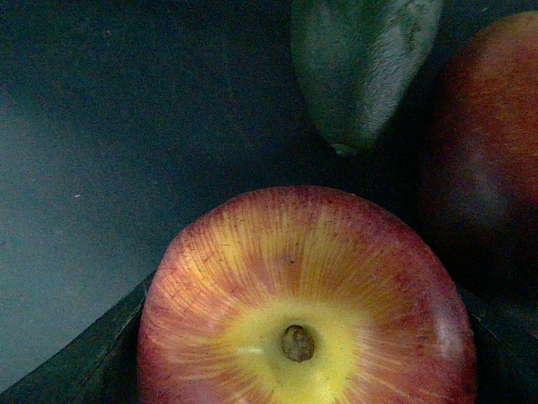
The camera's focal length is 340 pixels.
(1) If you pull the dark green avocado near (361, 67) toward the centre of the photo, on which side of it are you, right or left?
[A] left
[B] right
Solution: A
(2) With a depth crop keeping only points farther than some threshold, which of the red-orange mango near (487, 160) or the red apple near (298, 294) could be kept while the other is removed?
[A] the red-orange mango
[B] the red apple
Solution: A
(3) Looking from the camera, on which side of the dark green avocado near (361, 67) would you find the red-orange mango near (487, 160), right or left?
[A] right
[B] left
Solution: A
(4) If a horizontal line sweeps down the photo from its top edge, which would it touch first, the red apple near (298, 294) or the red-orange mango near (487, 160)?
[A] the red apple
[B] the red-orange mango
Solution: B
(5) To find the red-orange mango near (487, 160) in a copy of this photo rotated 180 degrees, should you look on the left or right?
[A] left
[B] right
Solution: A
